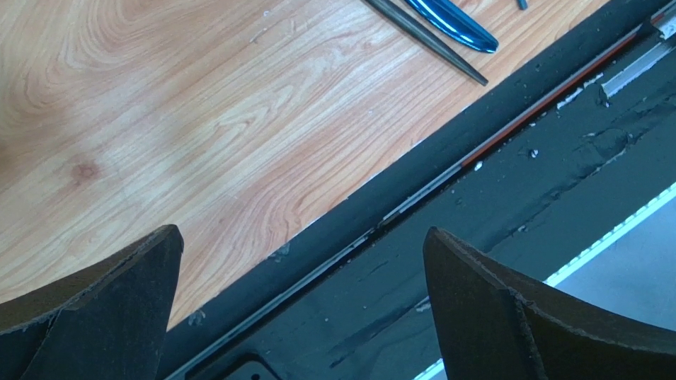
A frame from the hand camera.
Horizontal alignment with the blue knife at (x=447, y=22) requires moving which way, left or right? right
How far is the blue knife at (x=447, y=22) in front of your fingers, counting only the direction they point? approx. 18 cm
